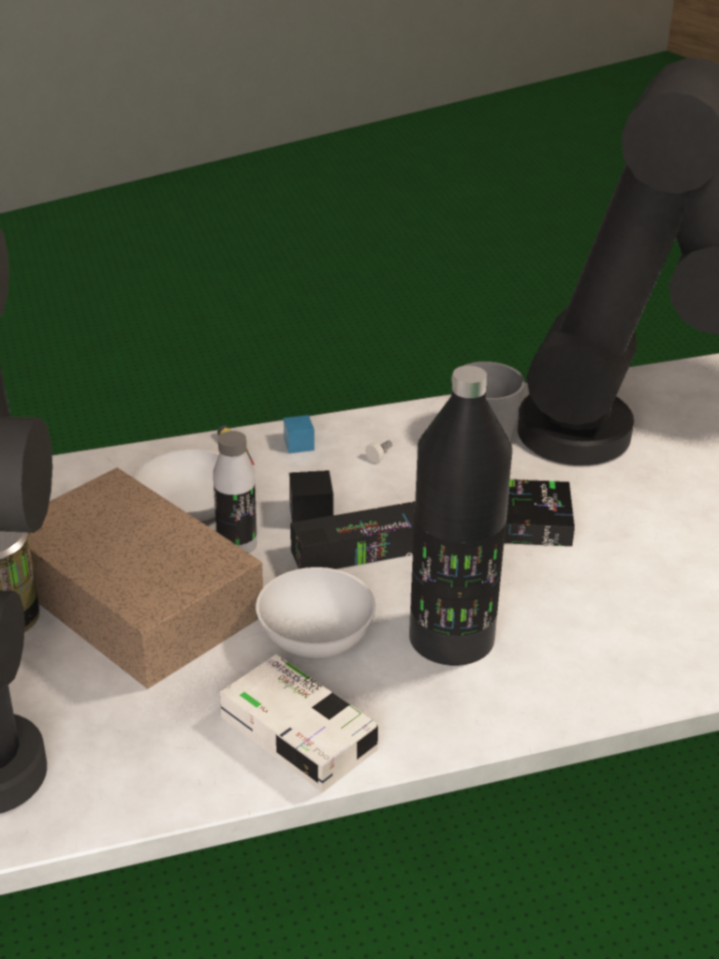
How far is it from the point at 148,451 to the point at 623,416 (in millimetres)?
582

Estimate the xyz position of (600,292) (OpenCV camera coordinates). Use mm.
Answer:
(272, -211, 1555)

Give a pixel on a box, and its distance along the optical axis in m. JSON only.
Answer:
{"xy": [140, 576], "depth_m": 1.365}

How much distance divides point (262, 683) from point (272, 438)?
1.548ft

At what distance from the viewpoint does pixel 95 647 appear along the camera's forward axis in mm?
1383

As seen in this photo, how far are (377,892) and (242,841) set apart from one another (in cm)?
21.3

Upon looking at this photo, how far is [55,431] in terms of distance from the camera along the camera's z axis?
2.872 metres

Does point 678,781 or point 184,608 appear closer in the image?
point 184,608

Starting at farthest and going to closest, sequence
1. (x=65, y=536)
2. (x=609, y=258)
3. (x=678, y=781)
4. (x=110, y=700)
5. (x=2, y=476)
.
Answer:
(x=678, y=781), (x=609, y=258), (x=65, y=536), (x=110, y=700), (x=2, y=476)

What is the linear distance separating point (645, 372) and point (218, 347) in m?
1.506

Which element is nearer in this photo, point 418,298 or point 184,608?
point 184,608

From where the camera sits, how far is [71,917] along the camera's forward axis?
1885mm

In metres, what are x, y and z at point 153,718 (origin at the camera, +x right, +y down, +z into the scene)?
(-0.196, 0.227, 1.306)

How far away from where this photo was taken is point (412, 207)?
3.818 metres

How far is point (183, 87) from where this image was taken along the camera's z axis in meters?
3.891

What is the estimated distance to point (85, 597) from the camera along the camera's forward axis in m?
1.352

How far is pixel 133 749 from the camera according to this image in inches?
50.13

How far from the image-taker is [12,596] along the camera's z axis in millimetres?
1143
